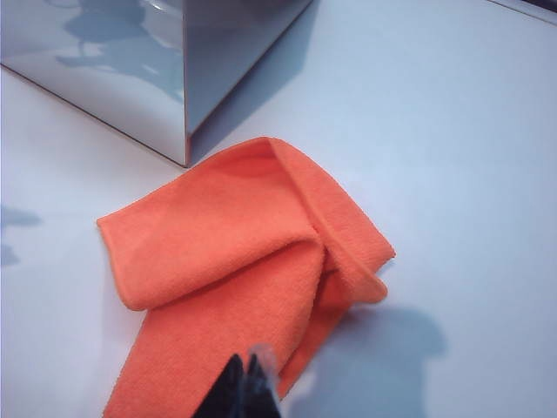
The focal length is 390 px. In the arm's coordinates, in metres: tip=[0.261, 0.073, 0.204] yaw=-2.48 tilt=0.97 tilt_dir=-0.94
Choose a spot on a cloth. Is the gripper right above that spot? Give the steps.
Cloth: pixel (250, 252)
Where the gripper would land: (259, 376)
Offset right in the image: about -0.006 m
Offset up in the image: about 0.063 m
Image right, in the arm's axes = (cos(yaw), sin(yaw)) = (cos(-2.48), sin(-2.48)) = (-0.789, -0.614)
Image up, in the arm's axes = (-sin(yaw), cos(yaw)) = (0.614, -0.789)
Move = offset right * image right + offset up * image up = -0.006 * (-0.789, -0.614) + 0.063 * (0.614, -0.789) = (0.043, -0.046) m
New position = tip + move = (0.261, 0.073) + (0.043, -0.046) = (0.304, 0.027) m
Length of the move = sqrt(0.043^2 + (-0.046)^2) = 0.063 m
Lined up (within 0.02 m)? 0.063 >= 0.02, so no
